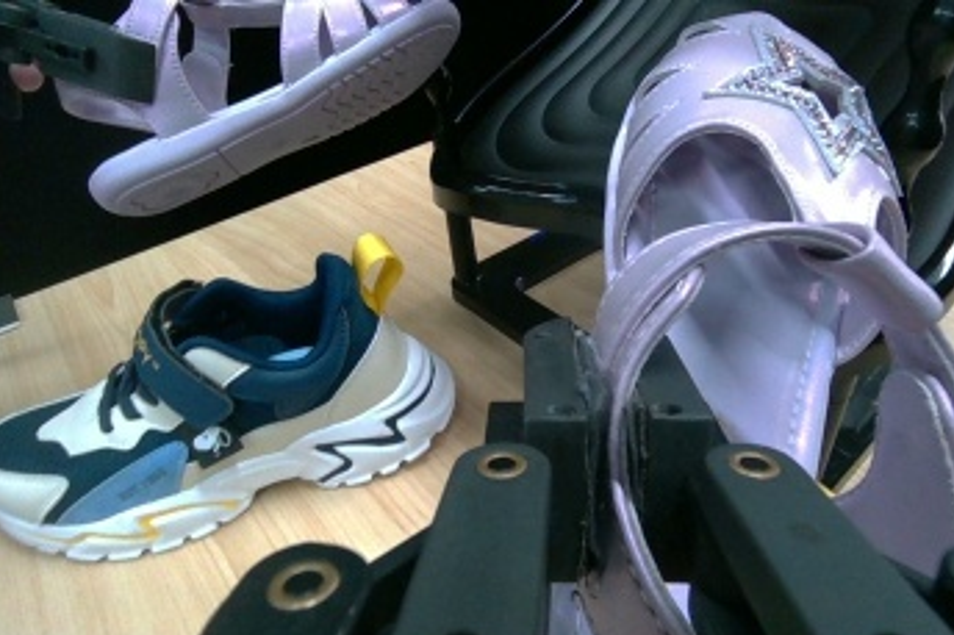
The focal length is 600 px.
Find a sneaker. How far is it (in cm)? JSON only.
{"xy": [273, 389], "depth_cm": 25.8}
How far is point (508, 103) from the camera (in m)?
0.364
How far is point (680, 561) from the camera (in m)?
0.084
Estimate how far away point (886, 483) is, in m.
0.113
